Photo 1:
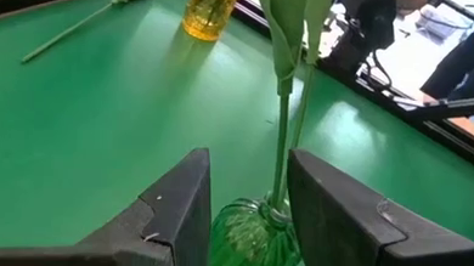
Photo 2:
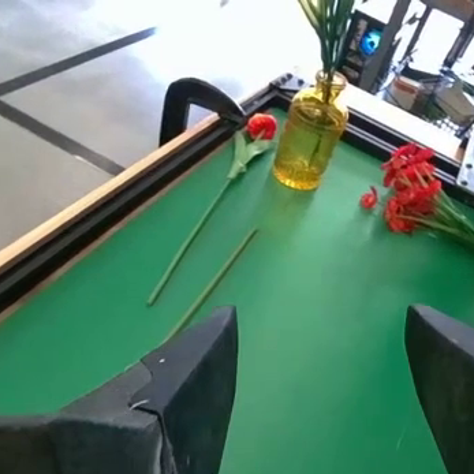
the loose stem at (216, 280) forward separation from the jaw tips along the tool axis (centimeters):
26.4
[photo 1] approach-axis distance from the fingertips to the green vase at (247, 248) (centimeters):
12.0
